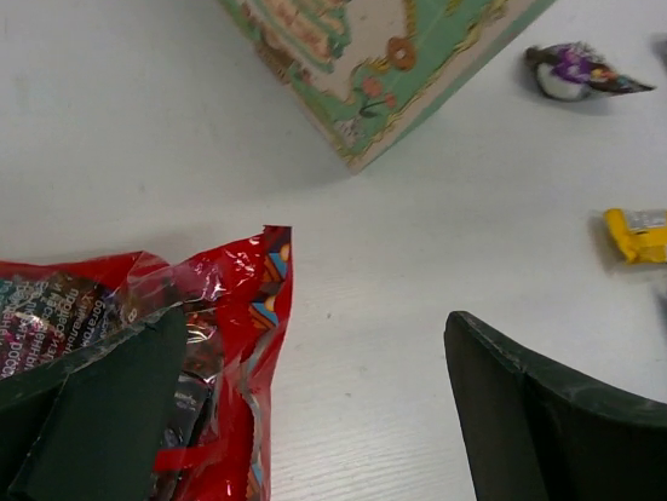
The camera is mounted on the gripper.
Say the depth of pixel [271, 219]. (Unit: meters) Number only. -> 0.333
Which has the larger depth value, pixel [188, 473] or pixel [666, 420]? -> pixel [188, 473]
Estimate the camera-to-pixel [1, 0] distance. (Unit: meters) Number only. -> 0.304
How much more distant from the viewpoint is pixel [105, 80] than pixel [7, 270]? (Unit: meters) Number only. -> 0.093
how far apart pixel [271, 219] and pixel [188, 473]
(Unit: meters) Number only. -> 0.182
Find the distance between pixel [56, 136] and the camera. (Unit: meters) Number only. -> 0.295
